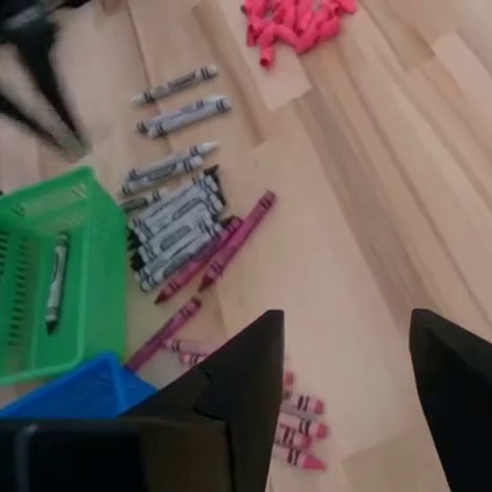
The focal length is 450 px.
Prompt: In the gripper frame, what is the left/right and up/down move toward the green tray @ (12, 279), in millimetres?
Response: It's 256 mm left and 96 mm down in the gripper's frame.

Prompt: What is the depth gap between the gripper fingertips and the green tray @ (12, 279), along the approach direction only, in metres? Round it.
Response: 0.24 m in the pointing direction.

